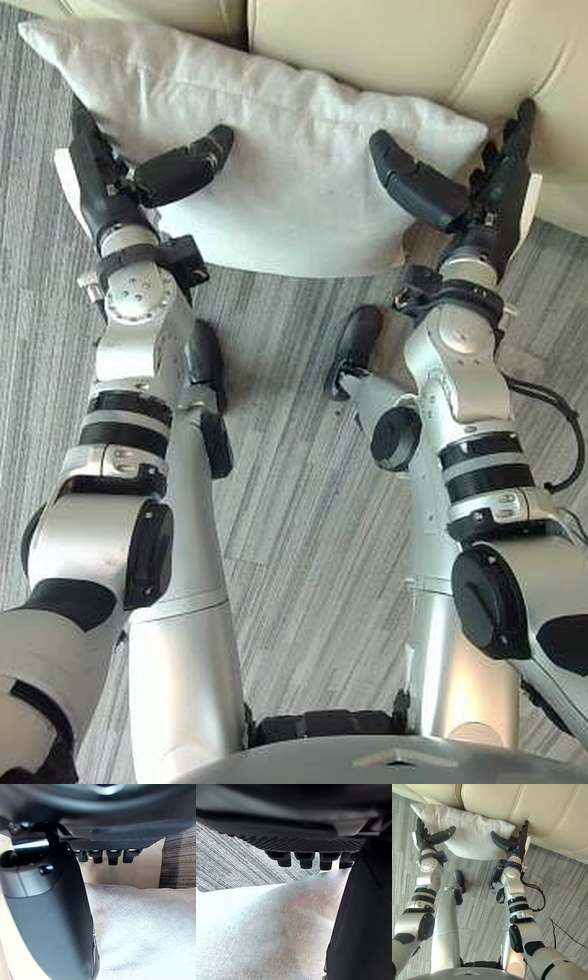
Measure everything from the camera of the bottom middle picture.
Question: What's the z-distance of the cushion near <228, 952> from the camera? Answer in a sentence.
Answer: As far as I can tell, the cushion near <228, 952> is 13.6 centimeters from the camera.

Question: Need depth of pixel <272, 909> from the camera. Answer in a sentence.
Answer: The scene depth at pixel <272, 909> is 14.7 centimeters.

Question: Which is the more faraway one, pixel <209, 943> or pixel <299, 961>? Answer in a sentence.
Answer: Comparing how far pixel <209, 943> and pixel <299, 961> are from the camera, the farther is pixel <209, 943>.

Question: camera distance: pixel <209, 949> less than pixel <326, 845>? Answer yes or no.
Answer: no

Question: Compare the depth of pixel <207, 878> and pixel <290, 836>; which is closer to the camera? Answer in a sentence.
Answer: When pixel <207, 878> and pixel <290, 836> are compared by distance to the camera, the closer is pixel <290, 836>.

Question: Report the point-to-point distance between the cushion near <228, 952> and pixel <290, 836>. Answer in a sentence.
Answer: The cushion near <228, 952> and pixel <290, 836> sit about 11.4 centimeters from each other.

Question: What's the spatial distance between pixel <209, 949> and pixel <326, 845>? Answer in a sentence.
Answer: The straight-line distance between pixel <209, 949> and pixel <326, 845> is 13.0 centimeters.

